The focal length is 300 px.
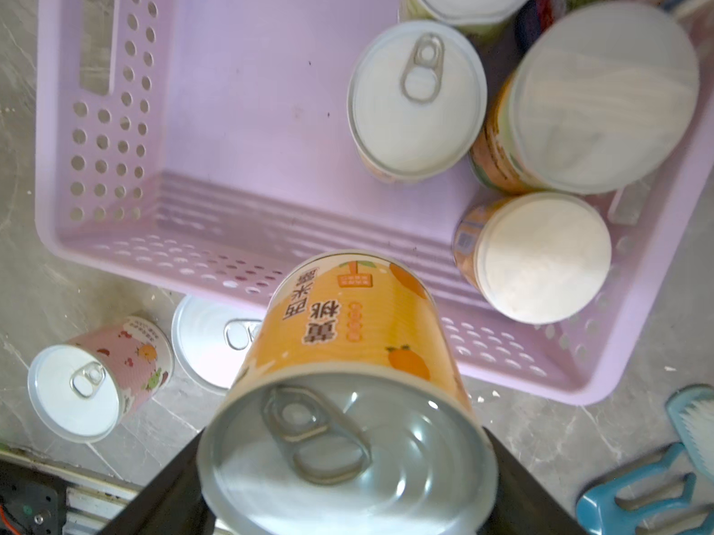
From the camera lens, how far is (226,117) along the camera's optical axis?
23.6cm

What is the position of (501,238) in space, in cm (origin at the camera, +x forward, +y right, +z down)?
(16.9, 7.7, -1.4)

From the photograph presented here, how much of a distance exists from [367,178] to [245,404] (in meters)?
0.197

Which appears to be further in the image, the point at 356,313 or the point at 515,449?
the point at 515,449

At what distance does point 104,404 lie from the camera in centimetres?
22.2

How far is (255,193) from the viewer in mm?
245

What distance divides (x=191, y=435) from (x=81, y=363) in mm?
122

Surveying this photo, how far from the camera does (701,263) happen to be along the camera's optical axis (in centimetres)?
23.6

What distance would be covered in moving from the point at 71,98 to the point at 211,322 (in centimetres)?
14.9

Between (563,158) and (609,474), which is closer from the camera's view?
(563,158)

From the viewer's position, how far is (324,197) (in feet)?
0.795

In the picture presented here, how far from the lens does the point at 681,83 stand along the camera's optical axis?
138mm

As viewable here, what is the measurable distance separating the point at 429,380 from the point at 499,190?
0.623 ft

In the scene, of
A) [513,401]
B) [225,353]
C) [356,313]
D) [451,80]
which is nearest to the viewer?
[356,313]

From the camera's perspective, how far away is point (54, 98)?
16.2 cm

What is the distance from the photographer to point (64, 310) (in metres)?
0.277

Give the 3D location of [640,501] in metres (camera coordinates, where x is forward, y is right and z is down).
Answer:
(0.267, 0.234, 0.182)

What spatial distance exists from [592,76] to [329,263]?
14.1 centimetres

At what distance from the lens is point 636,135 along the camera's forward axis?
5.66 inches

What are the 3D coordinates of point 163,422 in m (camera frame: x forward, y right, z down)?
(0.291, -0.191, 0.143)

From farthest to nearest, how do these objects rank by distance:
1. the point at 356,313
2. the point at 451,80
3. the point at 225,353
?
the point at 225,353
the point at 451,80
the point at 356,313

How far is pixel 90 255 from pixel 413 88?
211mm

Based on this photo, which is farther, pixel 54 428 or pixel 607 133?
pixel 54 428
